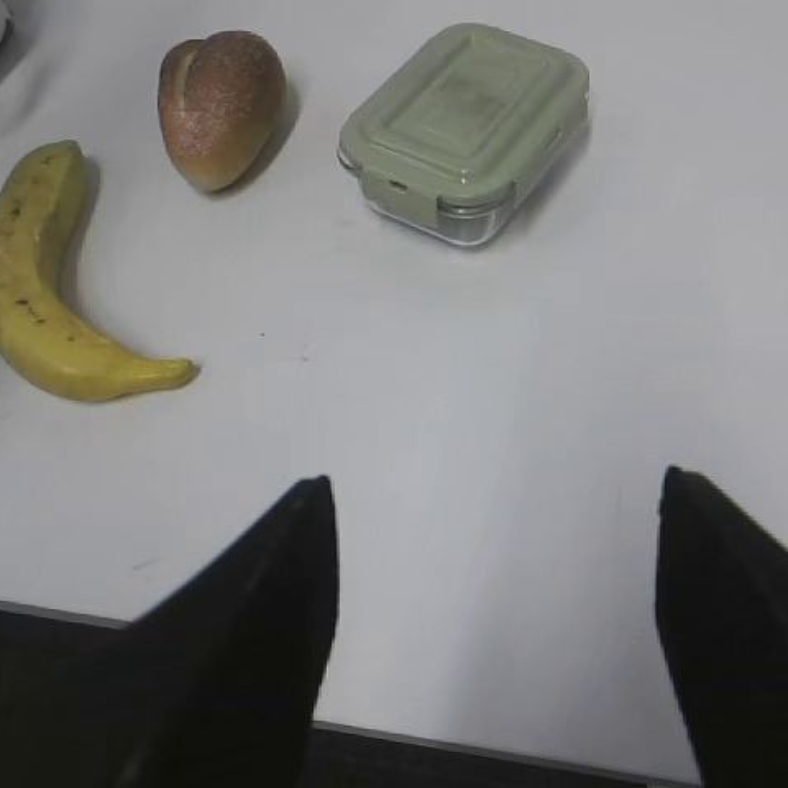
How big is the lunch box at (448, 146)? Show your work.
Real size: about 14.0 cm
Opposite edges: (387, 218), (539, 41)
Apparent size = sqrt((539 - 387)^2 + (218 - 41)^2) = 233 px
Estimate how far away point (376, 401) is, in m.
0.399
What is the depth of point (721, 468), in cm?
38.0
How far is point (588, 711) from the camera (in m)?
0.319
